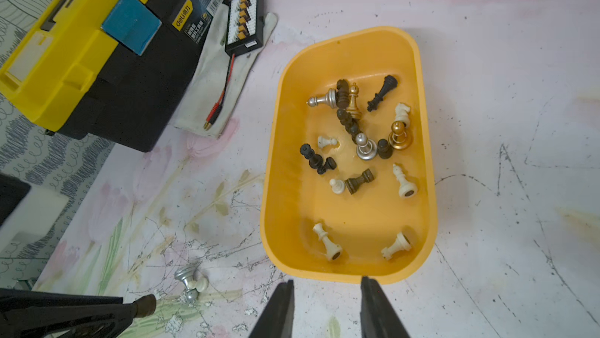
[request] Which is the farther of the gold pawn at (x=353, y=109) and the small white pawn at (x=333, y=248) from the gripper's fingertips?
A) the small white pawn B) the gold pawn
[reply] B)
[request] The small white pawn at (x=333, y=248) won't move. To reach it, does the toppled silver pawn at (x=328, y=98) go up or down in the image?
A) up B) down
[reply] B)
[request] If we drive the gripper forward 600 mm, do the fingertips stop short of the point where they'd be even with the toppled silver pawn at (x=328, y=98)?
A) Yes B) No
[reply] B)
